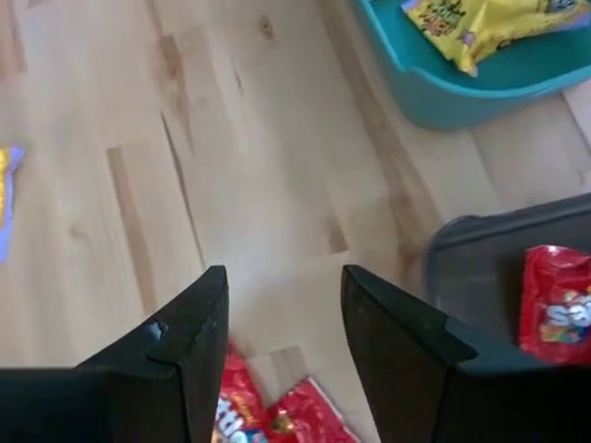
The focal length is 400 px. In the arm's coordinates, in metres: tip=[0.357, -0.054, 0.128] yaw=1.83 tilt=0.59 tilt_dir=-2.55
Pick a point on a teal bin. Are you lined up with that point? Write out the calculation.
Teal bin: pixel (448, 100)
Spot straight below the gripper: (321, 293)
Gap right in the image ≈ 0.061 m
Gap up in the image ≈ 0.082 m
Image right, in the arm's axes = (cos(yaw), sin(yaw)) = (cos(1.83), sin(1.83)) = (-0.256, 0.967)
Image up, in the arm's axes = (-sin(yaw), cos(yaw)) = (-0.967, -0.256)
Move = gap right × image right + gap up × image up = 0.061 × (-0.256, 0.967) + 0.082 × (-0.967, -0.256) = (-0.095, 0.038) m
Target = tip + move = (0.357, -0.054) + (-0.095, 0.038) = (0.262, -0.016) m
Distance to move = √((-0.095)² + 0.038²) = 0.102 m
Lined up (within 0.02 m)? 0.102 ≥ 0.02, so no
